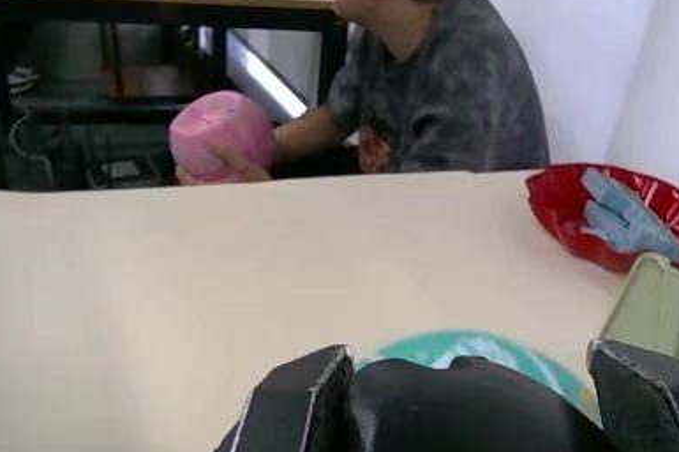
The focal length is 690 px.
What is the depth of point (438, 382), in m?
0.09
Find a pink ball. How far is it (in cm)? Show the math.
Position in the image: (221, 117)
Opposite edges: (171, 148), (270, 123)
Apparent size = √((270 − 171)² + (148 − 123)²) = 102 px
Physical size ≈ 17.4 cm
Distance = focal length × physical size / apparent size = 690 × 17.4 / 102 = 117.7 cm
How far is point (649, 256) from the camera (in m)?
0.54
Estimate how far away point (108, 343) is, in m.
0.54
